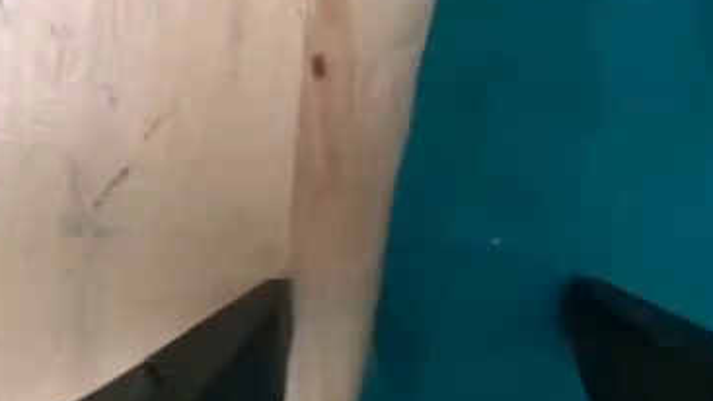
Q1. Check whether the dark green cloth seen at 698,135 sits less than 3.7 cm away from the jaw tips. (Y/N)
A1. N

